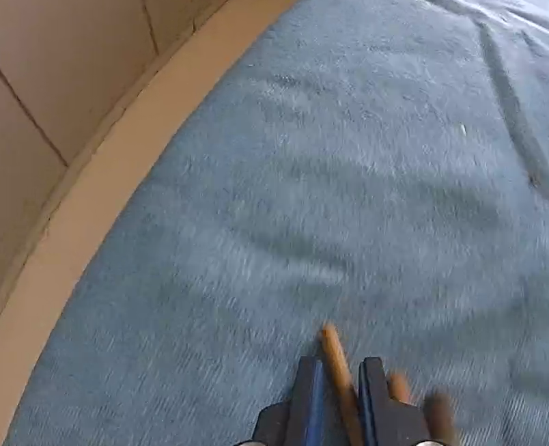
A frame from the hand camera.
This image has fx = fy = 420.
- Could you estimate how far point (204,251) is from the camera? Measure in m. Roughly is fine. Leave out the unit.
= 0.14
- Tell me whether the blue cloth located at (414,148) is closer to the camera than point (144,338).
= No
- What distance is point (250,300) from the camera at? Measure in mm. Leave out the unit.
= 131
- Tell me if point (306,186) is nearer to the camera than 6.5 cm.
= No
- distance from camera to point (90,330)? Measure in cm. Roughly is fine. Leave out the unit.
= 13
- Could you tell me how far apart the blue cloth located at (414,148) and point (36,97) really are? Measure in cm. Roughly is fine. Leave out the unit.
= 83
